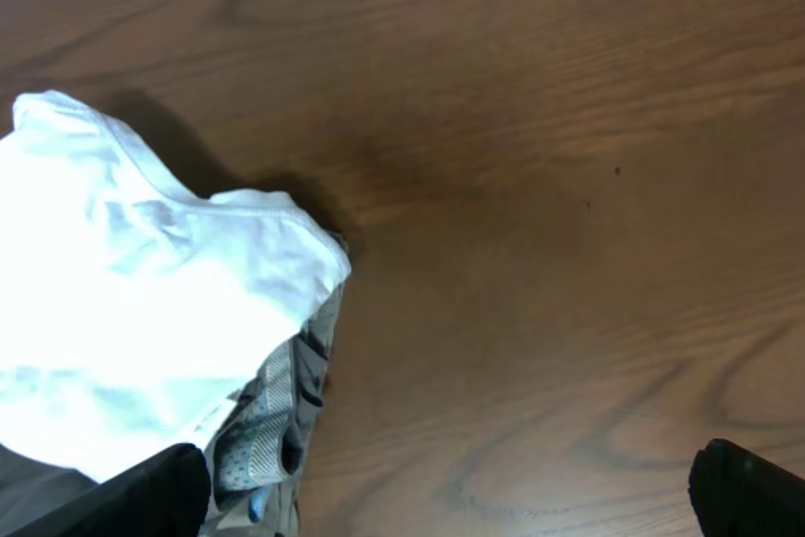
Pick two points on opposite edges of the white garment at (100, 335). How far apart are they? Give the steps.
Physical span ≈ 19.2 cm
Opposite edges: (44, 461), (172, 175)
Span in pixels = √((172 − 44)² + (461 − 175)²) = 313 px
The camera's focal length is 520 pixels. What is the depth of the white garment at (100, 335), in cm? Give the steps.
Distance from the camera = focal length × physical span ÷ span in pixels = 520 × 19.2 ÷ 313 = 31.9 cm
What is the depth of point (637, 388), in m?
0.39
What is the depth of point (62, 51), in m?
0.48
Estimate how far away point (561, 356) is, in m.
0.40
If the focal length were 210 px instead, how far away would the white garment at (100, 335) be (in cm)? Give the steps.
Distance from the camera = focal length × physical span ÷ span in pixels = 210 × 19.2 ÷ 313 = 12.9 cm
